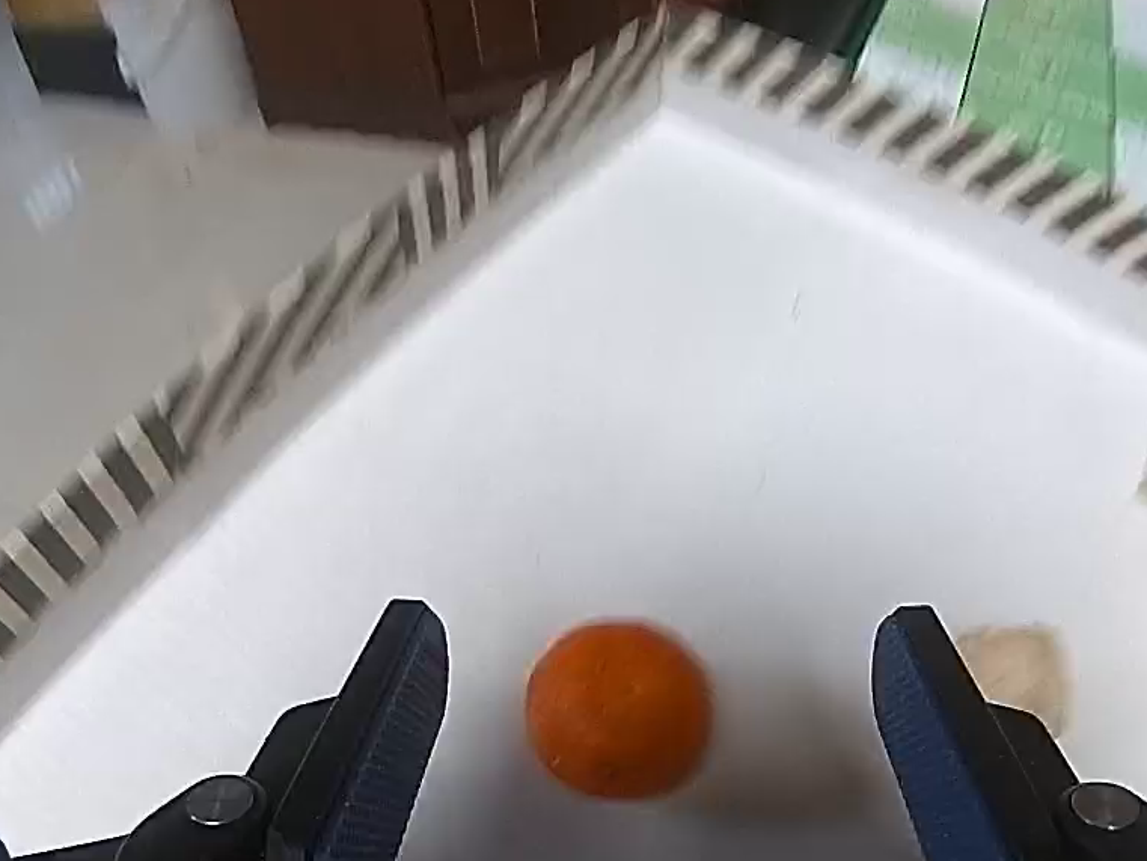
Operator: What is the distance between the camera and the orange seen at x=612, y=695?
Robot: about 0.141 meters
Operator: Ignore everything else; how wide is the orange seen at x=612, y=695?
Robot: about 0.030 meters
